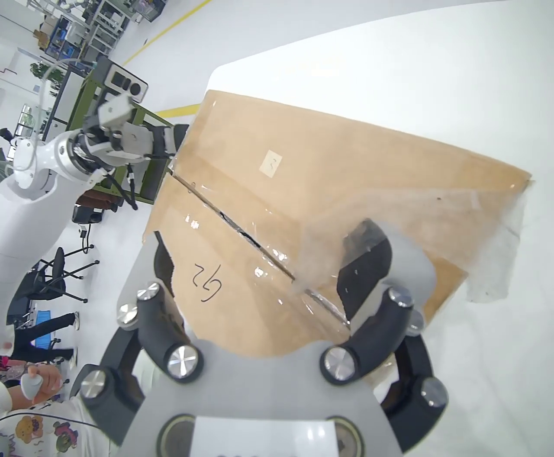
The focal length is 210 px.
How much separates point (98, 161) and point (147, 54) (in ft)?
14.272

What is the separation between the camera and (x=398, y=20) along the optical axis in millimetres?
289

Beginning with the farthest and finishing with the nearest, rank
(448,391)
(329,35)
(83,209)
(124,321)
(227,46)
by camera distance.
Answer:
1. (83,209)
2. (227,46)
3. (329,35)
4. (448,391)
5. (124,321)

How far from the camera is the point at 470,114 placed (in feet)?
0.723

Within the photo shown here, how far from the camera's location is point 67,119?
137.8 centimetres

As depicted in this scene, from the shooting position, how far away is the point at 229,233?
20.5 centimetres

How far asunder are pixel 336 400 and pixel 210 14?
3286 millimetres

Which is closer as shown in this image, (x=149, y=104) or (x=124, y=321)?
(x=124, y=321)

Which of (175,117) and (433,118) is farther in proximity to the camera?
(175,117)

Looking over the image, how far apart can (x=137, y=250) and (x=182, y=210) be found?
6.659 ft

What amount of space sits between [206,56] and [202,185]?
2472 millimetres

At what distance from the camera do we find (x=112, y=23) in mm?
4102

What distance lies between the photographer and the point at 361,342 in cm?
6.1

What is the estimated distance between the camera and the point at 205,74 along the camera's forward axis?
1936 millimetres

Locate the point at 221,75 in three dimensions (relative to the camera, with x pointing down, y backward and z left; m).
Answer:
(-0.385, -0.537, 0.121)

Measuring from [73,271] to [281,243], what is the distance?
386.6 cm

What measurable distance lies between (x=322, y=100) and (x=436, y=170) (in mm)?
297

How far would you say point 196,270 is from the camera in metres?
0.223

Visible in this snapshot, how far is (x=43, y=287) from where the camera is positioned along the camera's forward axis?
226.2 centimetres

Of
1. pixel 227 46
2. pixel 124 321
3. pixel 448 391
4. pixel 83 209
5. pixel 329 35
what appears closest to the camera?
pixel 124 321

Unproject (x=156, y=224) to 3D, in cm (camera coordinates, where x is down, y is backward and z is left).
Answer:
(0.7, -28.7, 15.6)

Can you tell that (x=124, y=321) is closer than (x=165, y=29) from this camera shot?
Yes

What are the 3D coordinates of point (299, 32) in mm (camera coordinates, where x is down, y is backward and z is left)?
(-1266, -1317, -221)
